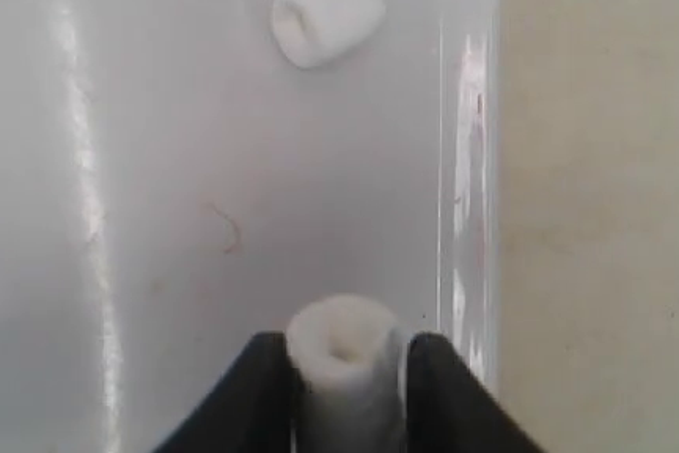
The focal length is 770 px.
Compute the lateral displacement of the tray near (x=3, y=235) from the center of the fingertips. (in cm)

7 cm to the left

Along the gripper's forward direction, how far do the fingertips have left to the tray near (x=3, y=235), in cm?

approx. 4 cm

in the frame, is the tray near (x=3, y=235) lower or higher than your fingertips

higher

